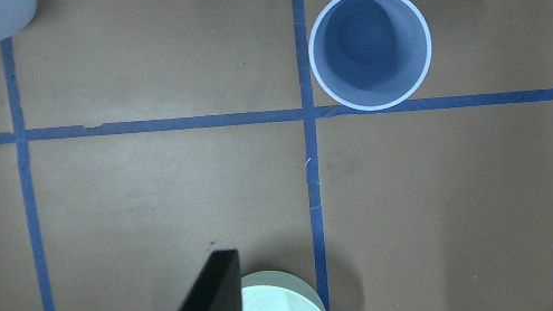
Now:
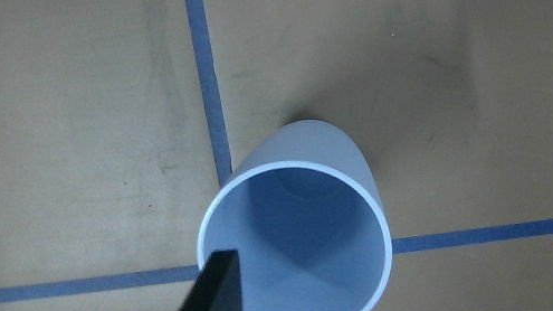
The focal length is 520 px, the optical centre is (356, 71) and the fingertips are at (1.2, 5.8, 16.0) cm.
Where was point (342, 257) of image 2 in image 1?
[389, 83]
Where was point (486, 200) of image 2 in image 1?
[487, 73]
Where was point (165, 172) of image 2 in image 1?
[258, 39]
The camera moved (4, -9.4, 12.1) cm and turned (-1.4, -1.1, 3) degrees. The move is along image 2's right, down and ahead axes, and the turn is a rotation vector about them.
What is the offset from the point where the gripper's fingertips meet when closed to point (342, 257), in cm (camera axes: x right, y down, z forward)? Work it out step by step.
In image 1: (389, 83)
Lens distortion: small
Without the rotation = (389, 83) rotated by (1.4, 1.1, -3) degrees = (399, 68)
Disparity in y = 68 - 257 = -189 px
Pixels from centre = 68 - 71 = -3 px
Depth = (focal length × move down - pixels from centre × move ahead) / disparity = (520 × (-9.4) - (-3) × 12.1) / (-189) = (-4888 - (-36.3)) / (-189) = -4851.7 / (-189) = 25.7 cm
Right of the camera = (x - centre x) × depth / focal length = (342 - 356) × 25.7 / 520 = -0.7 cm
Down from the camera = (y - centre y) × depth / focal length = (257 - 71) × 25.7 / 520 = 9.2 cm
From the fingertips = (right, down, depth) - fingertips = (-0.7, 9.2, 25.7) - (1.2, 5.8, 16.0) = (-1.9, 3.4, 9.7) cm
Between the fingers? no
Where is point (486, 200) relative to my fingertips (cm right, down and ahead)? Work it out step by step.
In image 1: (487, 73)
Lens distortion: small
Without the rotation = (487, 73) rotated by (1.4, 1.1, -3) degrees = (497, 53)
Disparity in y = 53 - 200 = -147 px
Pixels from centre = 53 - 71 = -18 px
Depth = (focal length × move down - pixels from centre × move ahead) / disparity = (520 × (-9.4) - (-18) × 12.1) / (-147) = (-4888 - (-217.8)) / (-147) = -4670.2 / (-147) = 31.8 cm
Right of the camera = (x - centre x) × depth / focal length = (486 - 356) × 31.8 / 520 = 8.0 cm
Down from the camera = (y - centre y) × depth / focal length = (200 - 71) × 31.8 / 520 = 7.9 cm
From the fingertips = (right, down, depth) - fingertips = (8.0, 7.9, 31.8) - (1.2, 5.8, 16.0) = (6.8, 2.1, 15.8) cm
Between the fingers? no
